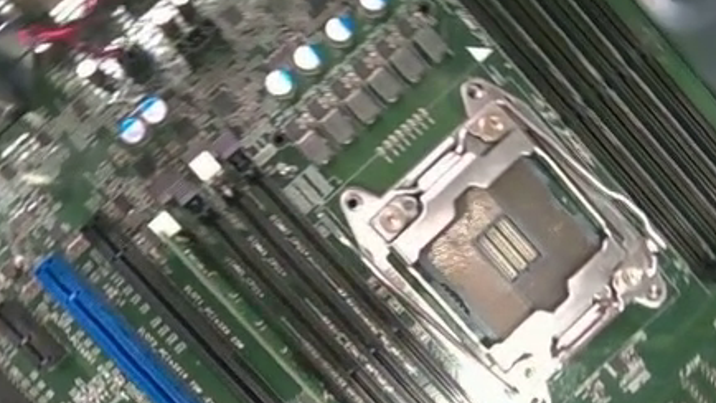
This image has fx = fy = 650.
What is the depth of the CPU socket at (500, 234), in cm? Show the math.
Actual span ≈ 8.4 cm
Edge pixels: (425, 156), (596, 333)
Apparent span = √((596 - 425)² + (333 - 156)²) = 246 px
Depth = focal length × actual span / apparent span = 650 × 8.4 / 246 = 22.2 cm
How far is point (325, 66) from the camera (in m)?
0.218
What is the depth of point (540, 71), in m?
0.219
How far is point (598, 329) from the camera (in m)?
0.222
